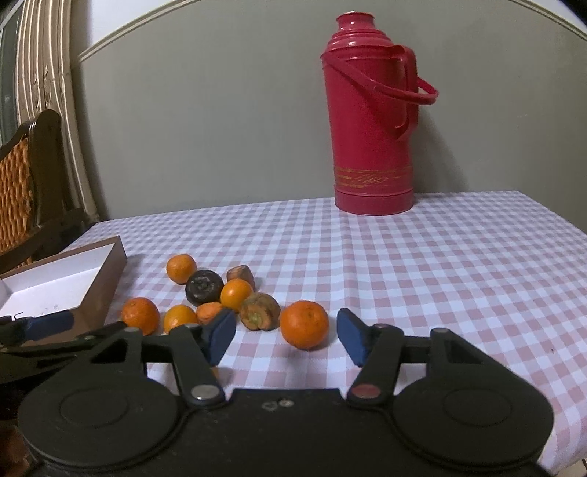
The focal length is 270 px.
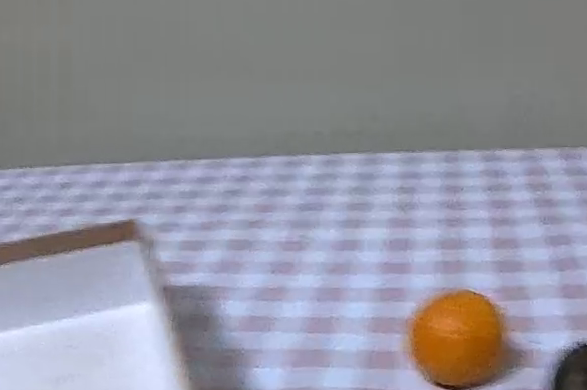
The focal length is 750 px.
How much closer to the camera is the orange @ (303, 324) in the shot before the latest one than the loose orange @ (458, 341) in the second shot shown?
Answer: 7.5 cm
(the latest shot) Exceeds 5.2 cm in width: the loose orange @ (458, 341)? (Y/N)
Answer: N
